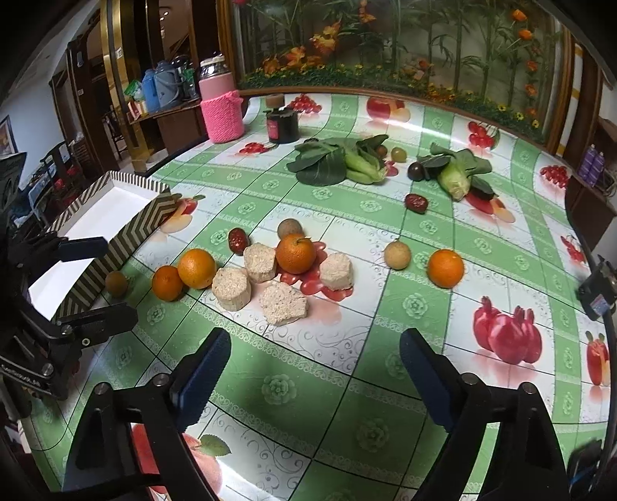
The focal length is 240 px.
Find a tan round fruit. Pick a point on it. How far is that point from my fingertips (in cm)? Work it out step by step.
Where the fingertips would meet: pixel (316, 330), depth ≈ 12.9 cm
Tan round fruit: pixel (397, 254), depth ≈ 18.1 cm
Forward = object depth − fingertip depth = 18.1 − 12.9 = 5.2 cm
Right of the fingertips ≈ 6.4 cm
Down from the fingertips ≈ -4.5 cm
Distance = √(forward² + right² + down²) = √(5.2² + 6.4² + (-4.5)²) = 9.4 cm
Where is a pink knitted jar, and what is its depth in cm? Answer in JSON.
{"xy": [221, 112], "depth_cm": 35.7}
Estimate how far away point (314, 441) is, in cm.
11.4
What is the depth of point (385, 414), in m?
0.123
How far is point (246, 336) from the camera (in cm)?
16.0
